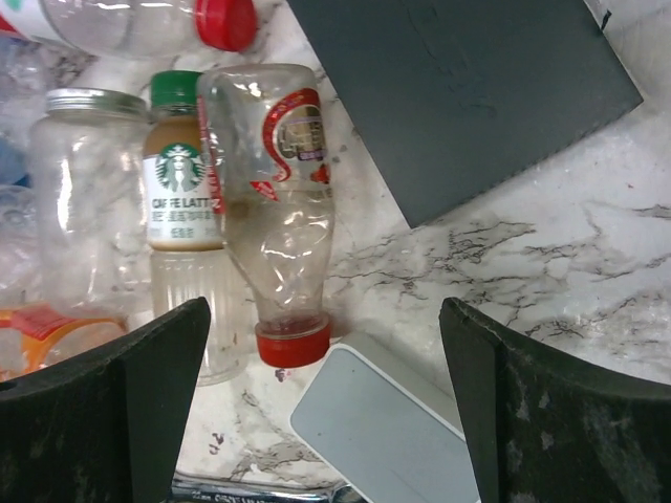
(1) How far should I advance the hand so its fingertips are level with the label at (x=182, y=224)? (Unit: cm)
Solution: Around 6.7 cm forward.
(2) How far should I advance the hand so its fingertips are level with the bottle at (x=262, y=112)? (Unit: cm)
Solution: Around 8.1 cm forward.
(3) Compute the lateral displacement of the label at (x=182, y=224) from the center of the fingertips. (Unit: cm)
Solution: 7.4 cm left, more or less.
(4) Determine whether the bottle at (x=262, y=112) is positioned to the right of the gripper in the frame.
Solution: No.
